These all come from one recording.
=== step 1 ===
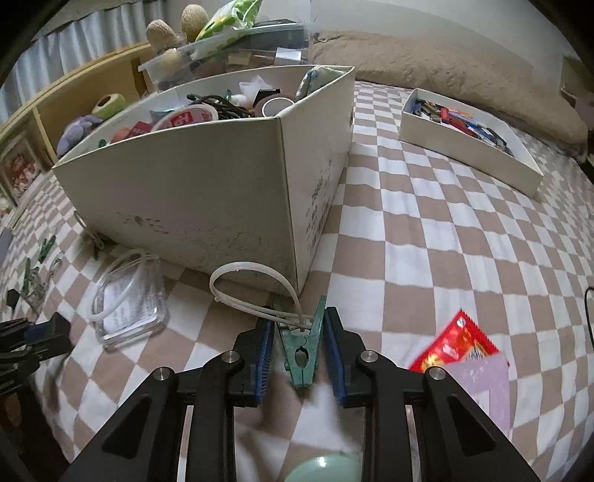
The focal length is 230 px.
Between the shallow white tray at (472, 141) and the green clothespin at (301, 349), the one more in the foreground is the green clothespin.
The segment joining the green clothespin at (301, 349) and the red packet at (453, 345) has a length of 9.5 centimeters.
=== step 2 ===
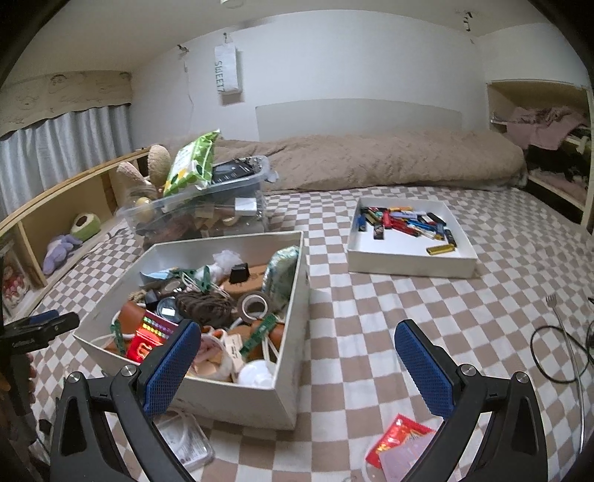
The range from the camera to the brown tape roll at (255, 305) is 26.8 centimeters.
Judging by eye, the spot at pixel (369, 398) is 21.7 centimeters from the camera.
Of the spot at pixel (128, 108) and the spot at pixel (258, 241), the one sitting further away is the spot at pixel (128, 108).
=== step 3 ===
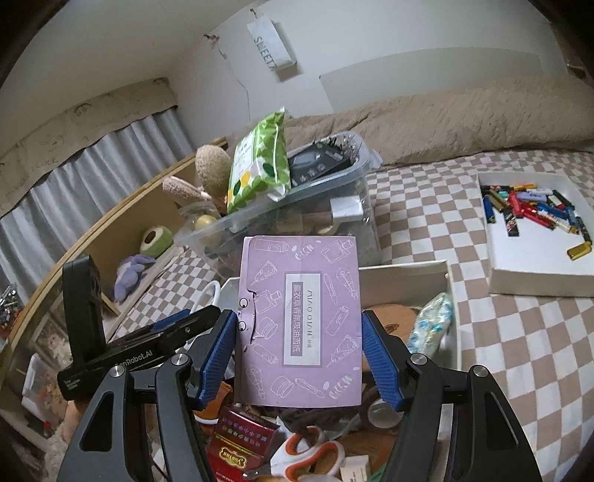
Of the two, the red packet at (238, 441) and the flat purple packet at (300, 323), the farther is the red packet.
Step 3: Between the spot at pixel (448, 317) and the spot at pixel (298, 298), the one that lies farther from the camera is the spot at pixel (448, 317).
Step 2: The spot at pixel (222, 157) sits 96.0 centimeters from the camera.
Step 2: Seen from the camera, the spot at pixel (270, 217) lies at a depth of 70.5 centimeters.
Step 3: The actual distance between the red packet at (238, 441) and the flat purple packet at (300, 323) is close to 15.6 centimeters.
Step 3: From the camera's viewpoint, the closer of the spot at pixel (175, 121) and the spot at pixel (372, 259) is the spot at pixel (372, 259).
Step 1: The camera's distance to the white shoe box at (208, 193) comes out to 9.5 centimeters.
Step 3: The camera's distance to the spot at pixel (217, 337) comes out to 9.2 centimeters.
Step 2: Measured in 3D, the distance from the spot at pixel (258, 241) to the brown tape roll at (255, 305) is 13.3 centimeters.
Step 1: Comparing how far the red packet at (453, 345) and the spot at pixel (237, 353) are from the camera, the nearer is the spot at pixel (237, 353).
